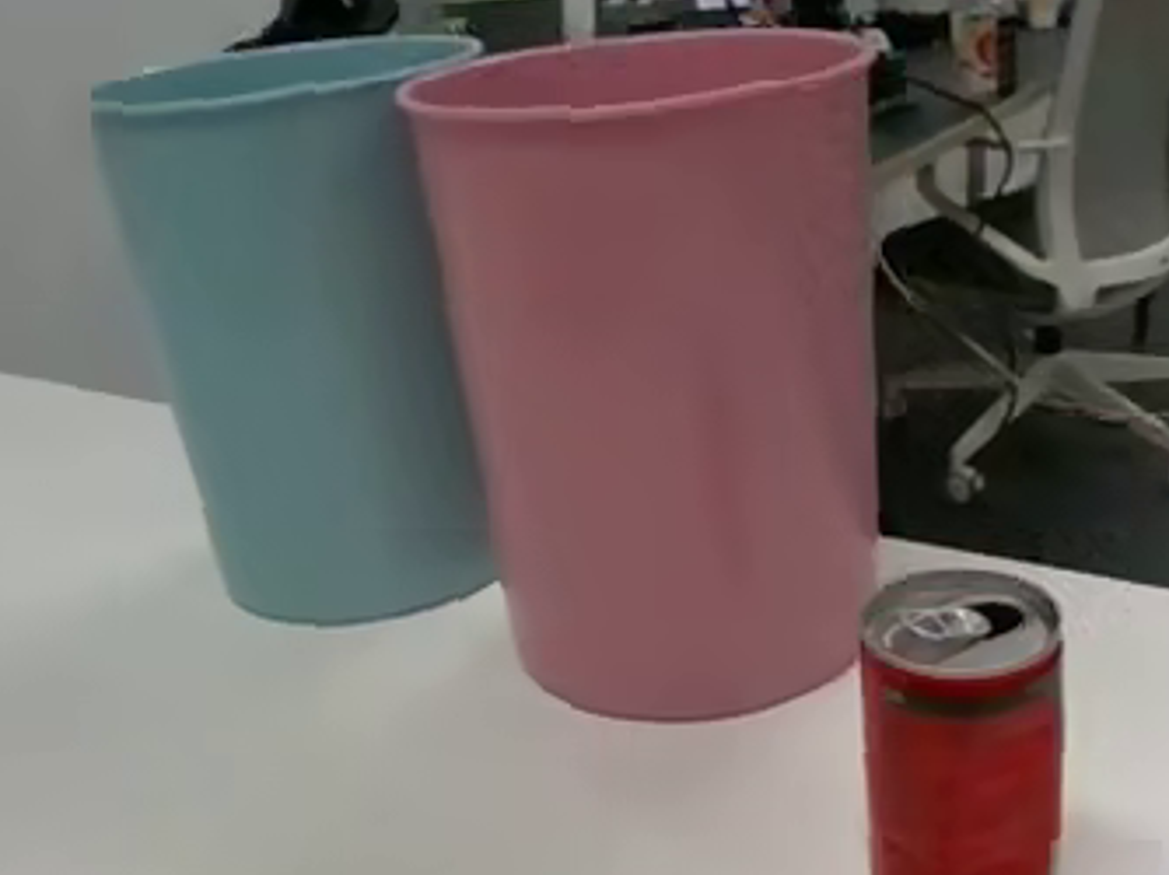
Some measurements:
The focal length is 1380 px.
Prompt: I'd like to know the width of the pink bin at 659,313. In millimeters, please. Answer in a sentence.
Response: The pink bin at 659,313 measures 141 mm across.

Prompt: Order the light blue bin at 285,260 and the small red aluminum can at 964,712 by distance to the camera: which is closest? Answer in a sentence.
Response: Looking at the light blue bin at 285,260 and the small red aluminum can at 964,712, the camera sits closer to the small red aluminum can.

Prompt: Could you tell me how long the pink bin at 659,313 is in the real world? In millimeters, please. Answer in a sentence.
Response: At its longest, the pink bin at 659,313 measures roughly 265 mm.

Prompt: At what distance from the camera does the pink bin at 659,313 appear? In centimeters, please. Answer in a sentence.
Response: The z-distance from the camera to the pink bin at 659,313 is 43.1 cm.

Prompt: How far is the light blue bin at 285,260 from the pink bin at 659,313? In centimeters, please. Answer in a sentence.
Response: The segment joining the light blue bin at 285,260 and the pink bin at 659,313 has a length of 17.1 cm.

